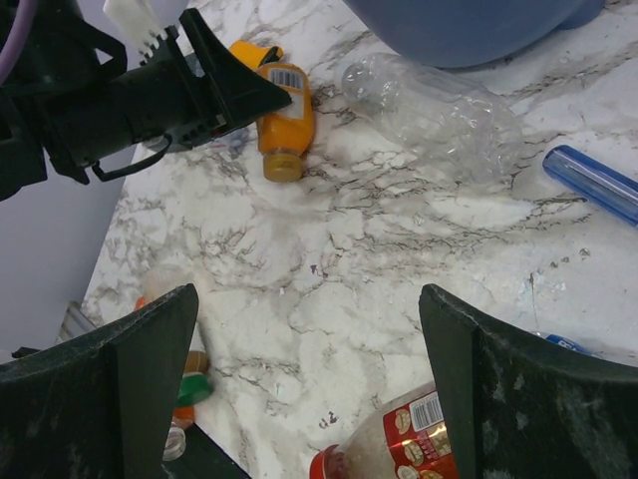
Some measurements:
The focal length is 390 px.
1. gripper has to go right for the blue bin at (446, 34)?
yes
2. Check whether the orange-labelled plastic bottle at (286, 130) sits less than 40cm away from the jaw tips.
yes
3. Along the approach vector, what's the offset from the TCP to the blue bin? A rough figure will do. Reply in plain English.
Estimated 20cm.
